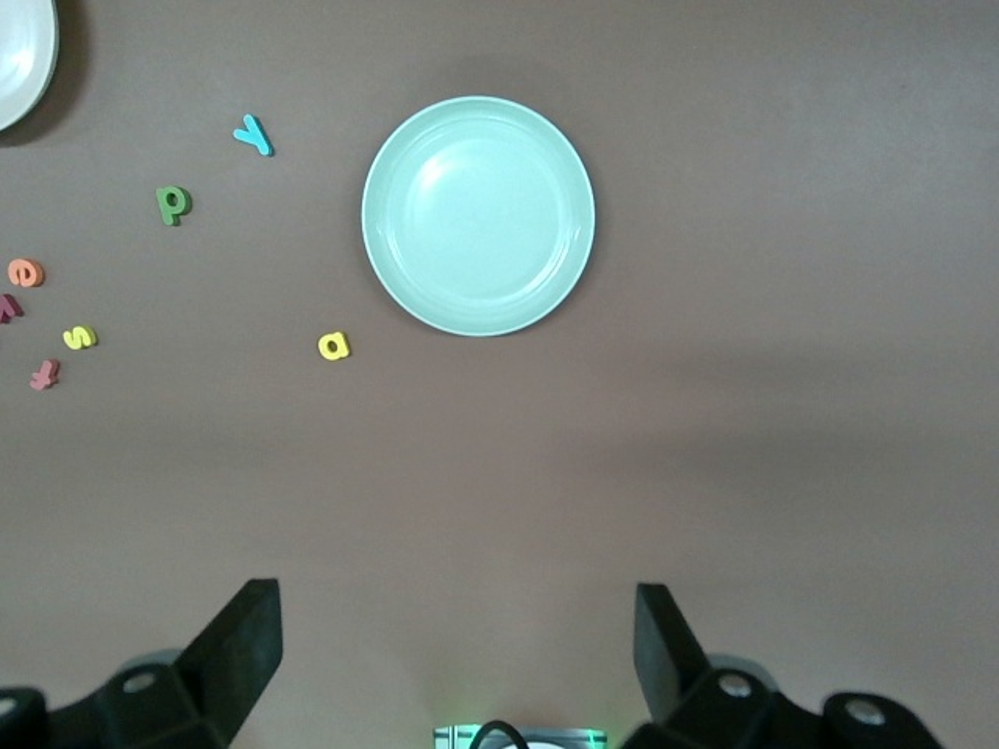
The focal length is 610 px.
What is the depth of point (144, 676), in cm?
10.8
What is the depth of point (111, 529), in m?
0.62
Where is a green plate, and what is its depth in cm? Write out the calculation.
Location: (478, 216)
Edge pixels: (478, 95), (478, 337)
Size in the image = 337 - 95 = 242 px
True size ≈ 20.2 cm
Depth = focal length * true size / size in the image = 610 * 20.2 / 242 = 50.9 cm
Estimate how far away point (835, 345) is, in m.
0.56
